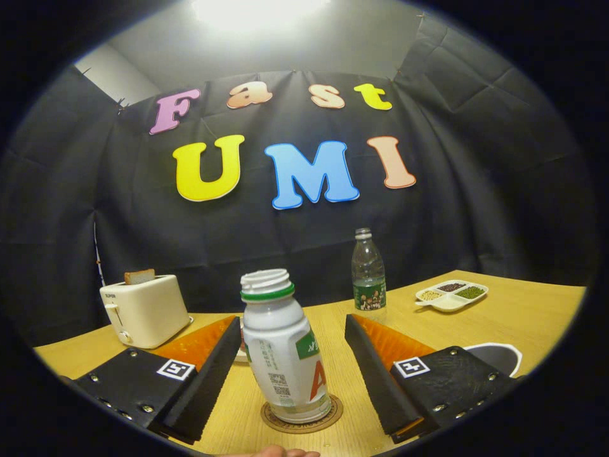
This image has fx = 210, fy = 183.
**Question:** What's the distance from my viewpoint to the divided white dish near 451,295? I need it in millimeters. Roughly is fine. Don't use digits.
**Answer:** three hundred fifty-five millimetres

**Question:** What is the true 3D distance from the cream toaster near 145,311 to the divided white dish near 451,295? I need it in millimeters. Roughly is fine. Don't use digits.
**Answer:** six hundred forty-three millimetres

**Question:** need distance pixel 174,316 to pixel 314,275
I need it in millimeters. Roughly is fine. Don't use digits.
**Answer:** four hundred sixty-two millimetres

**Question:** Pixel 162,214 is how far from the camera? I need it in millimeters. Roughly is fine. Don't use digits.
**Answer:** six hundred forty millimetres

**Question:** Is the cream toaster near 145,311 in front of pixel 245,146, as seen from the camera? Answer yes or no.
**Answer:** yes

**Question:** Compare the depth of pixel 174,316 and pixel 314,275. Which is farther?
**Answer:** pixel 314,275

